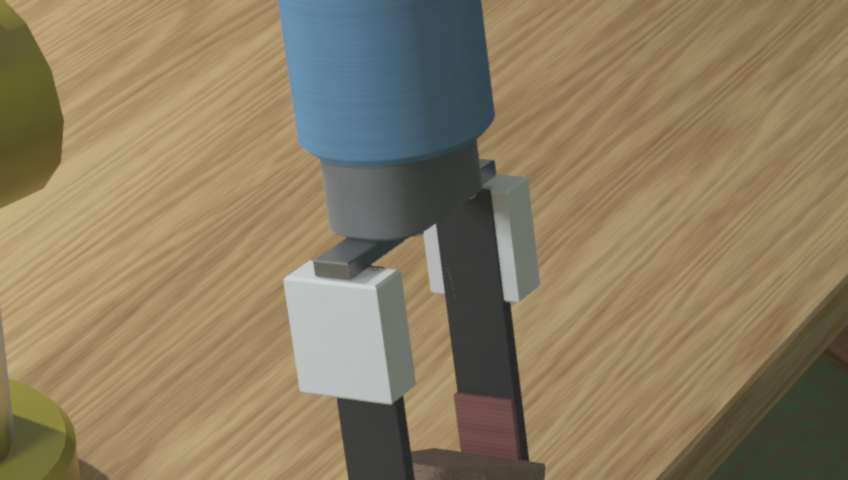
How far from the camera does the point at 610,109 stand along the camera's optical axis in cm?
159.4

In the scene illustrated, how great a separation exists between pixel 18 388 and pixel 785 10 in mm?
588

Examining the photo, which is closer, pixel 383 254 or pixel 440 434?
pixel 383 254

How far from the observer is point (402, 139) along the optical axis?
93.5 cm

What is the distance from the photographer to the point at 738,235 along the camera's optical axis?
147.3 cm

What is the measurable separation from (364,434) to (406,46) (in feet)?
0.440

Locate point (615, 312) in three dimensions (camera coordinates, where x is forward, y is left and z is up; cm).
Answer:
(141.2, -9.2, -3.5)

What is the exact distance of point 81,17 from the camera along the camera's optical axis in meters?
1.709

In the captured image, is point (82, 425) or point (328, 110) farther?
point (82, 425)

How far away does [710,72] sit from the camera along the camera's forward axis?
163.0 cm

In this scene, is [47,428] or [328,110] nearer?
[328,110]

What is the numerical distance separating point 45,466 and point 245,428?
11.7cm

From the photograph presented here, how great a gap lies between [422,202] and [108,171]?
0.618m

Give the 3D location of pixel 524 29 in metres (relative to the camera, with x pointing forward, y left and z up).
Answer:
(1.682, -0.057, 0.120)

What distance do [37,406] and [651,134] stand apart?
42.4cm

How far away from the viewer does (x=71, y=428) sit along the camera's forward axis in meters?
1.277

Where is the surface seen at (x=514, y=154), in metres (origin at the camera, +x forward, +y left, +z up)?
(1.552, -0.048, 0.045)

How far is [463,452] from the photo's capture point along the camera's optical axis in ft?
3.427

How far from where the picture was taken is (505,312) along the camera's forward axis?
1018 millimetres

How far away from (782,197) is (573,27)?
22.6cm

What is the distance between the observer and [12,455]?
1255mm
